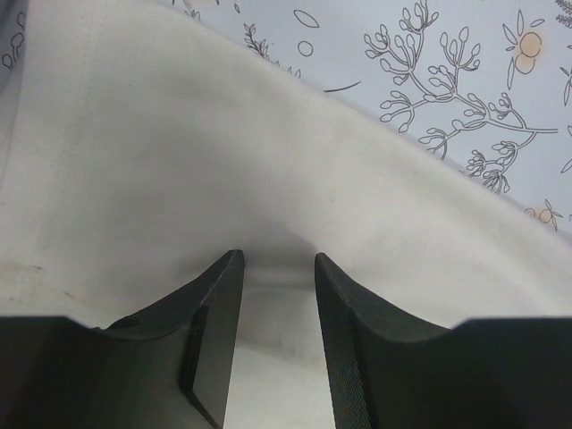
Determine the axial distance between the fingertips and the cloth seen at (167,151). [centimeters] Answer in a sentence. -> The forward offset of the cloth seen at (167,151) from the gripper's fingertips along the gripper's axis is 3.0 cm.
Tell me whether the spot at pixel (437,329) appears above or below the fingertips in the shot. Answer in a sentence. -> In the shot, the spot at pixel (437,329) is below the fingertips.
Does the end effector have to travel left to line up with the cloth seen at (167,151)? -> Yes.
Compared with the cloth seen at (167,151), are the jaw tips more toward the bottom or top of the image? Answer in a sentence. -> The jaw tips are closer to the bottom edge than the cloth seen at (167,151).
